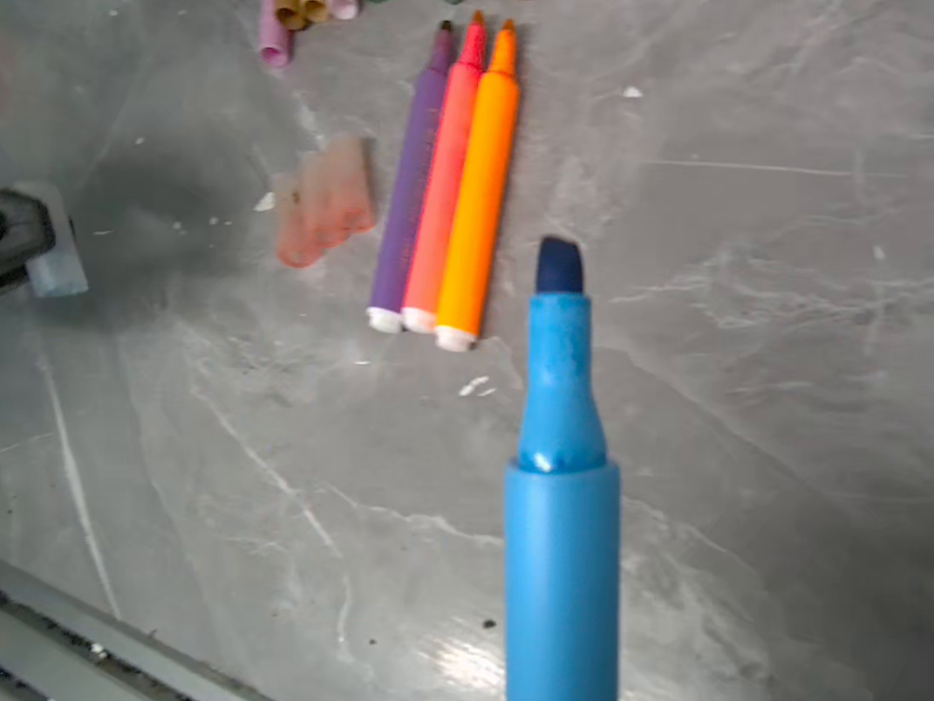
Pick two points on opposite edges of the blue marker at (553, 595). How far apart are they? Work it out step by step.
Physical size ≈ 1.3 cm
Edges: (507, 595), (617, 595)
Size in the image = 617 - 507 = 110 px
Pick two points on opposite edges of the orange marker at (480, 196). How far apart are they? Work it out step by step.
Physical size ≈ 12.3 cm
Edges: (453, 350), (512, 22)
Size in the image = √((512 - 453)² + (350 - 22)²) = 333 px
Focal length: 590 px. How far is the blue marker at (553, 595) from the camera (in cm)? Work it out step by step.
Distance from the camera = focal length × physical size / size in the image = 590 × 1.3 / 110 = 7.0 cm
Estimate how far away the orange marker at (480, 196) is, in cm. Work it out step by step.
Distance from the camera = focal length × physical size / size in the image = 590 × 12.3 / 333 = 21.8 cm
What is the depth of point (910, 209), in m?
0.169
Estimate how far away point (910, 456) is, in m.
0.158
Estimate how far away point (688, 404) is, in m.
0.183
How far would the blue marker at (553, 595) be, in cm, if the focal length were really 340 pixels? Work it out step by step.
Distance from the camera = focal length × physical size / size in the image = 340 × 1.3 / 110 = 4.0 cm
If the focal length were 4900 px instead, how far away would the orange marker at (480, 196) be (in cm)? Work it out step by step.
Distance from the camera = focal length × physical size / size in the image = 4900 × 12.3 / 333 = 181.0 cm
